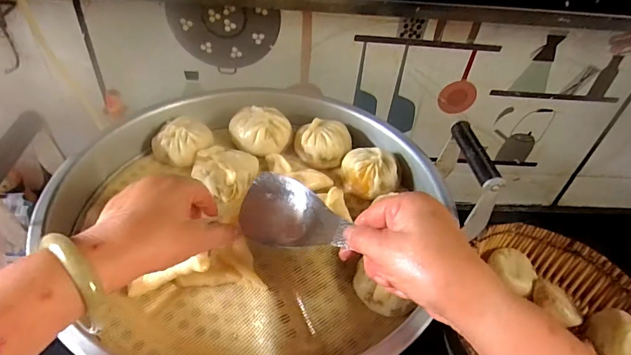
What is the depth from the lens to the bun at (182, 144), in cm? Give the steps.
Edge pixels: (160, 161), (201, 121)
True size across the view: about 7.5 cm
Apparent size = sqrt((201 - 160)^2 + (161 - 121)^2) = 57 px
Focal length: about 410 px
Distance from the camera = focal length * true size / apparent size = 410 * 7.5 / 57 = 53.9 cm
